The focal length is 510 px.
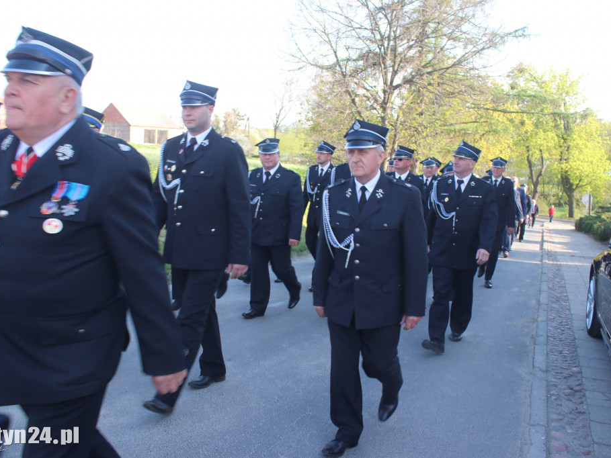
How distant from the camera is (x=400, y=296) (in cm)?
341

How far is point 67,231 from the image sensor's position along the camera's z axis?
70.1 inches

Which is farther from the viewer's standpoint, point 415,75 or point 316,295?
point 415,75

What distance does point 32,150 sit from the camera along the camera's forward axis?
75.0 inches

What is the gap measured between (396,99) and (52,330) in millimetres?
16599

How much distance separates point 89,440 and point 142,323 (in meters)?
0.50

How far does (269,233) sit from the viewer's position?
6578 millimetres

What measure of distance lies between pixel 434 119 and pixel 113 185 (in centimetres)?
1647

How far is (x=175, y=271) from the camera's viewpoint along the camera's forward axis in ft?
13.5

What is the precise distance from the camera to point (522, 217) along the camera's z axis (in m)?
15.6

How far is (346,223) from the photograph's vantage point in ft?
11.1

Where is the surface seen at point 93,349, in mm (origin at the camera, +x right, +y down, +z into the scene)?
(-795, 451, 1884)

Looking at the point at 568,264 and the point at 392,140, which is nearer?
the point at 568,264

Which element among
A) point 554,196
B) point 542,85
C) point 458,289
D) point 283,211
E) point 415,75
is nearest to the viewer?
point 458,289

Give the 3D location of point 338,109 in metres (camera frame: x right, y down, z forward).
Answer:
(1.07, -3.90, 16.56)

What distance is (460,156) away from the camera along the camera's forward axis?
573 cm

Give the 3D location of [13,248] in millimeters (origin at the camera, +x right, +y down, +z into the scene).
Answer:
(-1022, 69, 1755)

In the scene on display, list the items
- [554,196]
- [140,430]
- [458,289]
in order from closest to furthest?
[140,430] → [458,289] → [554,196]

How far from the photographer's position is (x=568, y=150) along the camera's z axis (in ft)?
150

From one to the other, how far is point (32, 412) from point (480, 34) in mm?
17060

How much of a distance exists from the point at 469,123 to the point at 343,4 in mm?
6359

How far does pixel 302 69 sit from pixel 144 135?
5533cm

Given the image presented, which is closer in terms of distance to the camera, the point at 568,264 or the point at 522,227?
the point at 568,264
